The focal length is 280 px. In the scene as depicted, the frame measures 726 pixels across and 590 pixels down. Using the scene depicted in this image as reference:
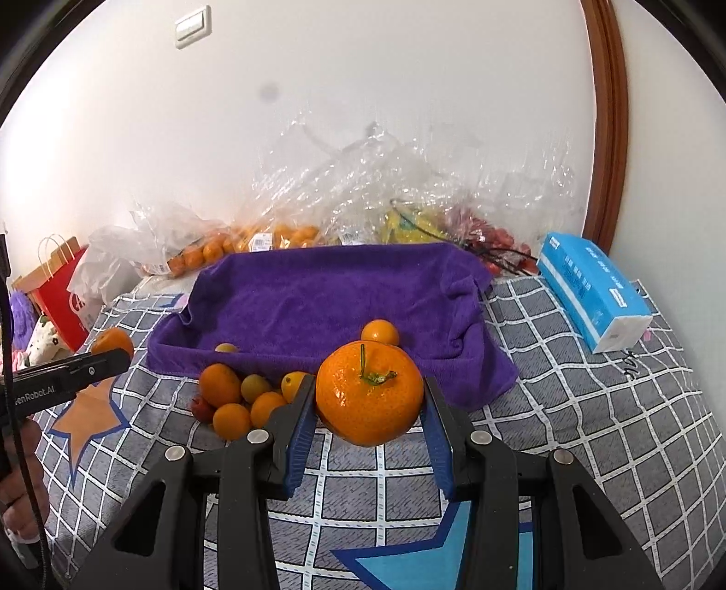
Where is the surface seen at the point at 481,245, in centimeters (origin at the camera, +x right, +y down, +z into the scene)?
(16.5, -7.0, 36.9)

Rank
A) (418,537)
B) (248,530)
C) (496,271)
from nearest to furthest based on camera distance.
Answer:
1. (248,530)
2. (418,537)
3. (496,271)

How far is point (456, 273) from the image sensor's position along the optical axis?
0.315 m

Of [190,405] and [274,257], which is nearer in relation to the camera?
[190,405]

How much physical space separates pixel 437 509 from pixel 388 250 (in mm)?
305

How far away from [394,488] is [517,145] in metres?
0.540

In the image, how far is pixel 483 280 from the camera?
1.028 ft

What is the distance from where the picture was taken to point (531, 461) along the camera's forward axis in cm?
6.0

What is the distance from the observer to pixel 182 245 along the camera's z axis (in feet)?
1.316

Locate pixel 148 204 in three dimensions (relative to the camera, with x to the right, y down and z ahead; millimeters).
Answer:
(-357, -156, 355)

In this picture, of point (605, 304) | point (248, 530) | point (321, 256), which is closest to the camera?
point (248, 530)

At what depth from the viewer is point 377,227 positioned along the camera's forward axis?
15.93 inches

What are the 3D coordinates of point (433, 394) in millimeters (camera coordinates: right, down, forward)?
(25, 35, 94)

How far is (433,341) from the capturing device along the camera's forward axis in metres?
0.267

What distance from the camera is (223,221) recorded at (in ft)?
1.721

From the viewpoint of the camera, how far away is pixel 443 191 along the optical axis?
13.85 inches

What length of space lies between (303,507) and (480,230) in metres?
0.392

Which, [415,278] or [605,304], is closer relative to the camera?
[605,304]

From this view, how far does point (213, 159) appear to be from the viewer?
1.527 ft

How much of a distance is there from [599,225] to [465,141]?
15.33 inches

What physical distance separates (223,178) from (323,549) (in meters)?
0.594

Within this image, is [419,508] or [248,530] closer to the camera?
[248,530]

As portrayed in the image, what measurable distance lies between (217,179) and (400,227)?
1.266ft
